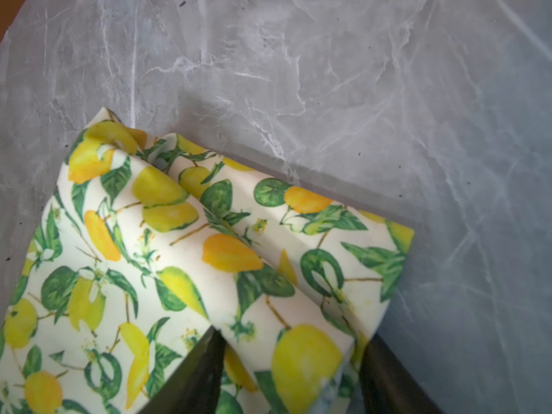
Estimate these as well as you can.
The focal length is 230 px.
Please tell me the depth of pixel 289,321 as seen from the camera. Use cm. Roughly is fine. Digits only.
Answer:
7
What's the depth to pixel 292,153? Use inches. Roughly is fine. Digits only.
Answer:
5
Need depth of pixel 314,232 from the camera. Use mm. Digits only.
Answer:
96
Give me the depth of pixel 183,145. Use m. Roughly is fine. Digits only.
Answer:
0.14
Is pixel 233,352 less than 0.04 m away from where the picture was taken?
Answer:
No.
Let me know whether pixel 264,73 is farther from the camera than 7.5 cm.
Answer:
Yes.
